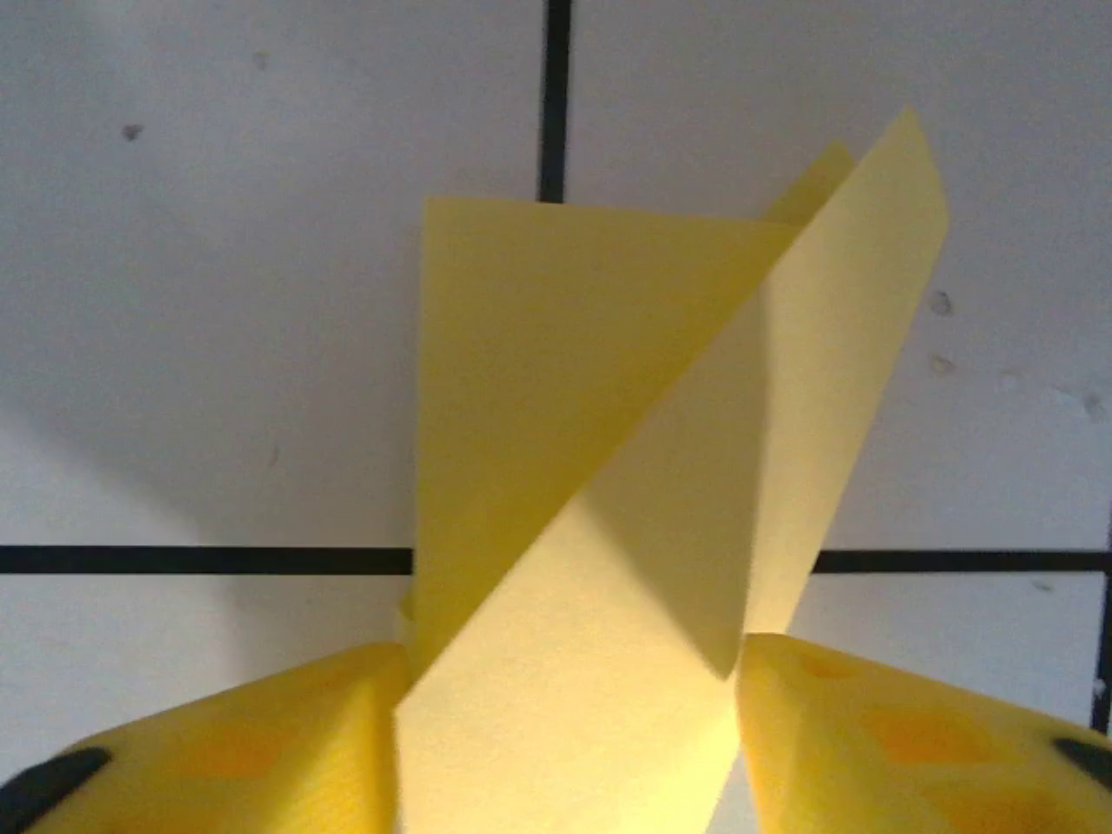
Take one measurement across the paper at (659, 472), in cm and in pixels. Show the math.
True span ~ 6.4 cm
Opposite edges: (419, 458), (842, 484)
Apparent span = sqrt((842 - 419)**2 + (484 - 458)**2) = 424 px
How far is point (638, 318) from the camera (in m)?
0.094
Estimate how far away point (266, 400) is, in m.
0.094
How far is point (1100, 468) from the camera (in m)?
0.114
